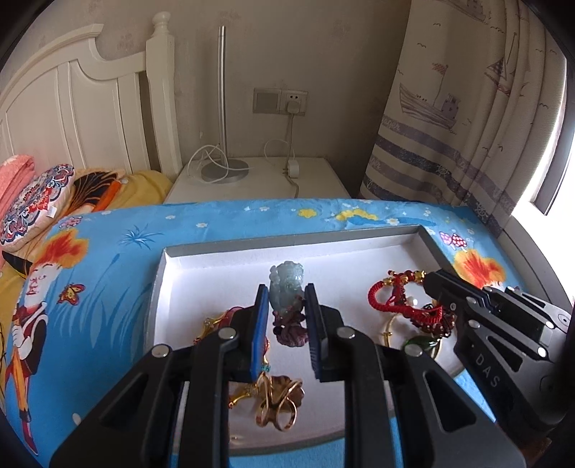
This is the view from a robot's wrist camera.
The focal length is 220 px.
Input: Camera distance of the spot at pixel x=302, y=135?
Output: About 71.5 cm from the camera.
Input: whether the spot at pixel x=217, y=310 is farther from the viewer than the white tray at x=222, y=257
Output: nope
Input: How far is the spot at pixel x=239, y=292 from me, looking through this camera?
Output: The spot at pixel x=239, y=292 sits about 18.9 cm away.
Input: depth of the spot at pixel x=410, y=150
Output: Approximately 45.1 cm.
Input: Could you work out the distance between the spot at pixel x=307, y=125 and the white tray at x=222, y=257?
Output: It's about 64.7 cm.
Input: how about the spot at pixel x=307, y=125, is it farther than 40 cm from the camera
Output: yep
Input: The spot at pixel x=267, y=205 is less than 40 cm from camera, true?
Output: yep
